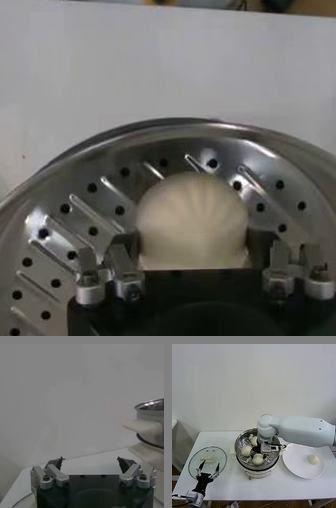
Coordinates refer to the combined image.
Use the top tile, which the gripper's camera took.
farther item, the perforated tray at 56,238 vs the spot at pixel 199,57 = The spot at pixel 199,57.
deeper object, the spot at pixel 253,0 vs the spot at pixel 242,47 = The spot at pixel 253,0.
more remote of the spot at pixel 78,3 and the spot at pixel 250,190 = The spot at pixel 78,3.
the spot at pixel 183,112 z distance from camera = 39.2 cm.
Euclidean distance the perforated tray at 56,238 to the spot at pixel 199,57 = 24.6 cm.
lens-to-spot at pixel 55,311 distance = 25.5 cm.
